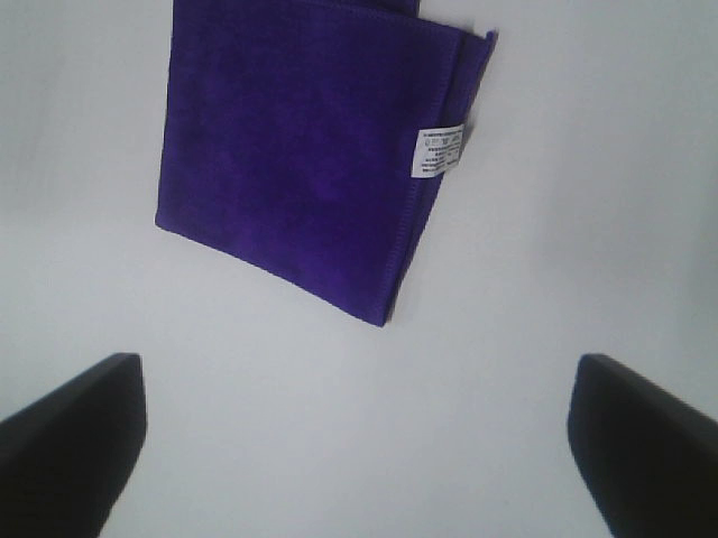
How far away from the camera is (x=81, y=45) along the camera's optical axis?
397 mm

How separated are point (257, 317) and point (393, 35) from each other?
0.19m

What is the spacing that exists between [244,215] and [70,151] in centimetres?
16.1

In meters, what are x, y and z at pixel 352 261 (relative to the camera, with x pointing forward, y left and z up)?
(0.323, 0.004, -0.007)

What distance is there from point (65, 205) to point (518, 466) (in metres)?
0.36

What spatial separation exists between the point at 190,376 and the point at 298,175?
0.548ft

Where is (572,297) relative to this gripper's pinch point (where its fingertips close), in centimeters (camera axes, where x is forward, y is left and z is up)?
(15.9, -10.6, 0.7)

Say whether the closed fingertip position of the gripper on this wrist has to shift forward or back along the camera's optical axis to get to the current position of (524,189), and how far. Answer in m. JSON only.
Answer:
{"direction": "forward", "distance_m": 0.163}

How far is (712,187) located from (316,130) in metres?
0.20

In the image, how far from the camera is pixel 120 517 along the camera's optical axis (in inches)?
17.50

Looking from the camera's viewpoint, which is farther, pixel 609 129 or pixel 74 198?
pixel 74 198

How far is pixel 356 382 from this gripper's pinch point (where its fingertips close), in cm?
22.2

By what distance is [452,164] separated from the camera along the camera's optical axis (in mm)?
295

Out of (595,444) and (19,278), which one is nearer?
(595,444)

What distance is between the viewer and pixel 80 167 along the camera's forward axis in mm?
412

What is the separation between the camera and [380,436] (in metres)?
0.33

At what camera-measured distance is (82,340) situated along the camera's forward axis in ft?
1.43

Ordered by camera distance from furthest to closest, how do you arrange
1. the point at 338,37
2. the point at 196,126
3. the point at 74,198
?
the point at 74,198 → the point at 196,126 → the point at 338,37

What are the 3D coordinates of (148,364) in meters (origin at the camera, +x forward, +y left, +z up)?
(0.409, 0.152, -0.083)

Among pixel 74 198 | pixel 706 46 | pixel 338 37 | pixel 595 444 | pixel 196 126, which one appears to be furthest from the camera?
pixel 74 198

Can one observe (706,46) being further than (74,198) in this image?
No

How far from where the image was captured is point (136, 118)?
38.4 centimetres

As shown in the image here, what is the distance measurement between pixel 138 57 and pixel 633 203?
316mm

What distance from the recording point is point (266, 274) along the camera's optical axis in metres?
0.35

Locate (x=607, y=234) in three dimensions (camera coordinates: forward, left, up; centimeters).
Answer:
(27.0, -11.9, 0.7)

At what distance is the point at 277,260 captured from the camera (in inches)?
13.66

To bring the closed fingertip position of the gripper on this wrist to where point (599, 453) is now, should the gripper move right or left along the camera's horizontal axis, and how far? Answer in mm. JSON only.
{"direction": "right", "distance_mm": 46}
